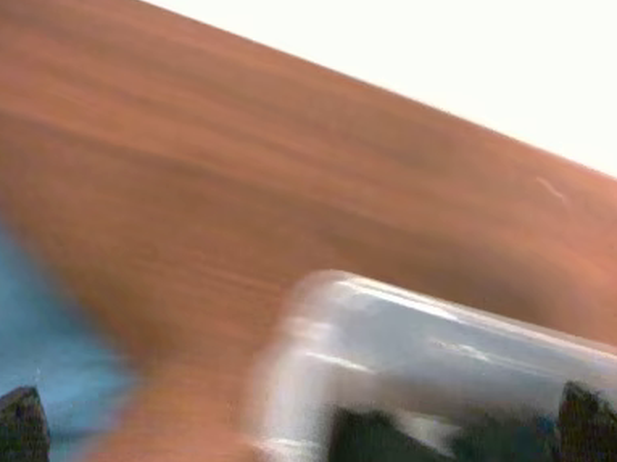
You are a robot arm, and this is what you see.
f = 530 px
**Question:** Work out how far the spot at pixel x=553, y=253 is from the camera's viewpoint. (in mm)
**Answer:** 519

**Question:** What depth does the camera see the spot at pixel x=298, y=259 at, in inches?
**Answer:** 16.6

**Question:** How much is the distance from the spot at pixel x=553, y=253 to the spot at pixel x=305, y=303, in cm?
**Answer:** 27.1

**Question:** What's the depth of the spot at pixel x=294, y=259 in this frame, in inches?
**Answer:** 16.6

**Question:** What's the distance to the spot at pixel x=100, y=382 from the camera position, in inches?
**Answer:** 13.4

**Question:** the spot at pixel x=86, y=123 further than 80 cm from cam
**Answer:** No.

